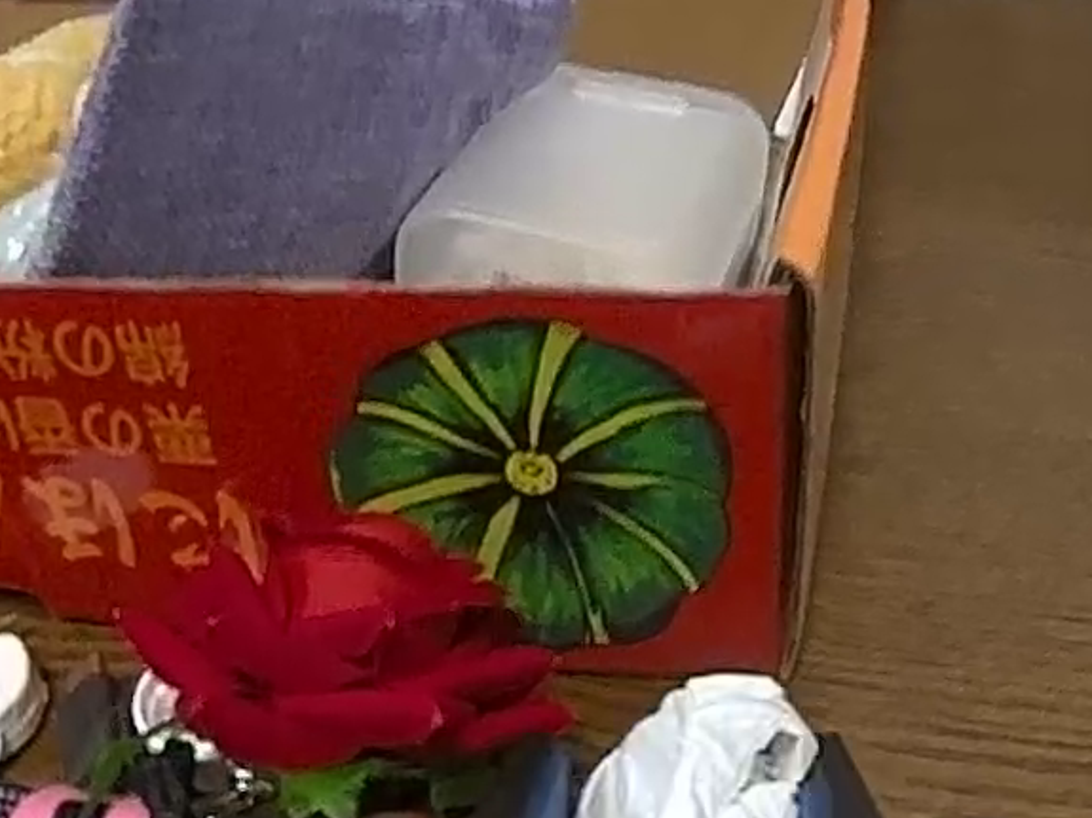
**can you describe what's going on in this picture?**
an open cardboard box with a printed design sits on a brown wood-look surface, holding a purple cloth, a cloudy plastic container and something yellowish at the left. in front of it there's a flower with green leaves, a crumpled white plastic-looking thing and some other small clutter.

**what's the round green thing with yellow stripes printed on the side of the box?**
a picture of a pumpkin

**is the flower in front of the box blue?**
no, the flower in front of the box is red.

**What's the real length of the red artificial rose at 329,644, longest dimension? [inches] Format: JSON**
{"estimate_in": 2.1}

